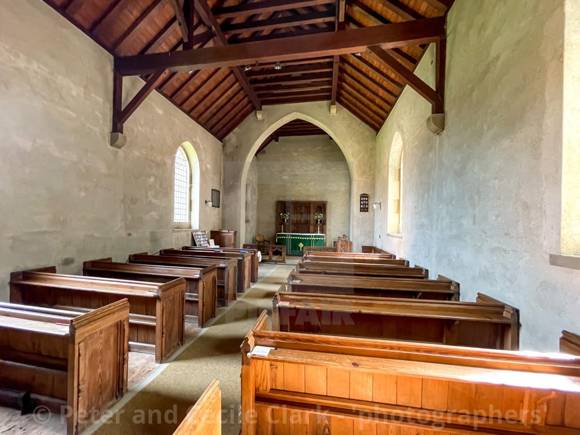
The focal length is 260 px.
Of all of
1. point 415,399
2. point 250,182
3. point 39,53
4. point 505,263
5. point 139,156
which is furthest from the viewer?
point 250,182

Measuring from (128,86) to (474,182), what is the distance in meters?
5.35

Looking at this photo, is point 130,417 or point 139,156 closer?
point 130,417

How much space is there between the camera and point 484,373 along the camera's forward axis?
105cm

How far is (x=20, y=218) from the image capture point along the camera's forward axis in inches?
113

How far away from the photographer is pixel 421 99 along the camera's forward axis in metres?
3.90

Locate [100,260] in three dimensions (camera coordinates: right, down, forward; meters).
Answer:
(-2.87, 0.65, 3.87)

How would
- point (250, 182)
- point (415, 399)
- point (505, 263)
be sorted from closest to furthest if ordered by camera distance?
point (415, 399), point (505, 263), point (250, 182)

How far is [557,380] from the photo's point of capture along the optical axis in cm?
100

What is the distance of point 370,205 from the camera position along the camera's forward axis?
761 centimetres

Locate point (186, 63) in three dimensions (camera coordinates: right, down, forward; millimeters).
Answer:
(-1533, -2275, 3777)

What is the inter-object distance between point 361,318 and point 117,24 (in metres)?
5.13

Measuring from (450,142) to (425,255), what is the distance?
1622 millimetres

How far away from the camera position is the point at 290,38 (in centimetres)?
352

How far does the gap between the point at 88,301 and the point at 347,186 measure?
9452mm

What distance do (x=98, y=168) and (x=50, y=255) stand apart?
1397mm

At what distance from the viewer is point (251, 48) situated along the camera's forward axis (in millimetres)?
3590

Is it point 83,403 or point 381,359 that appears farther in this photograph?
point 83,403

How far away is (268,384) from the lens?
126 centimetres

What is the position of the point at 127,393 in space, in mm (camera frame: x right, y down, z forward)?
(-1287, 1394, 2021)

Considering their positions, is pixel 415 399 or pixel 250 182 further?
pixel 250 182

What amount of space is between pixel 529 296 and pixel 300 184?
9606 mm

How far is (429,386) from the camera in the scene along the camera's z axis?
113 cm
